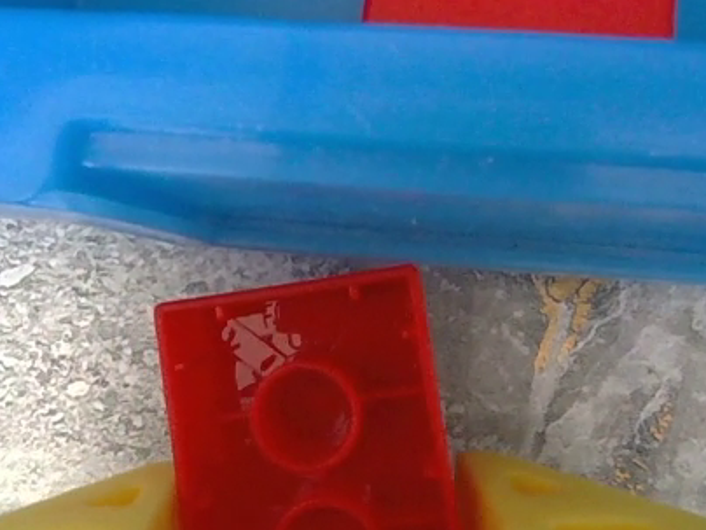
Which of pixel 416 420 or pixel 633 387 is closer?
pixel 416 420

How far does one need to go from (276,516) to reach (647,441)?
5.6 centimetres

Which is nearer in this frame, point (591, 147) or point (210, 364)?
point (591, 147)

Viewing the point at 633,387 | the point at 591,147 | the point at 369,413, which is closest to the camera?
the point at 591,147

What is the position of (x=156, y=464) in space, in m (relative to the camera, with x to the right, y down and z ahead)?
(-0.025, 0.025, 0.087)

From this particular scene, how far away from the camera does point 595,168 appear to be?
0.160 feet

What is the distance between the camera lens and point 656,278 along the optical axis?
0.078 metres

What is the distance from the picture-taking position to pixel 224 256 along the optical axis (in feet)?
0.342

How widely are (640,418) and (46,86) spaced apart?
9.1 centimetres

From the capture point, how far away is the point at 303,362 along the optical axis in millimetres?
76

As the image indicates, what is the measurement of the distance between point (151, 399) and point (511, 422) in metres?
0.054

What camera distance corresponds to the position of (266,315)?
80 millimetres

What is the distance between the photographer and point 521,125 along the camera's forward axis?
4.7 cm

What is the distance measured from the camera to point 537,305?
0.103 metres

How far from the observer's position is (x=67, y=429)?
10.4 cm

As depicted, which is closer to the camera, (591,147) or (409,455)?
(591,147)

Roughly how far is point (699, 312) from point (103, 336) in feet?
0.293

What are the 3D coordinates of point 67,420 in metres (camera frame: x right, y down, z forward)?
(-0.044, 0.024, 0.104)

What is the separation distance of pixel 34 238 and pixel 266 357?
0.164 feet

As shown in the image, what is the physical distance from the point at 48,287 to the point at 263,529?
0.053 metres

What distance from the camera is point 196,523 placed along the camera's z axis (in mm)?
79

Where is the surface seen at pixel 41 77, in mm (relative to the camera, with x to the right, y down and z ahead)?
(-23, -14, 48)

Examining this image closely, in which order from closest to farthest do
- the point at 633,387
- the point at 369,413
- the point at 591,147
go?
1. the point at 591,147
2. the point at 369,413
3. the point at 633,387
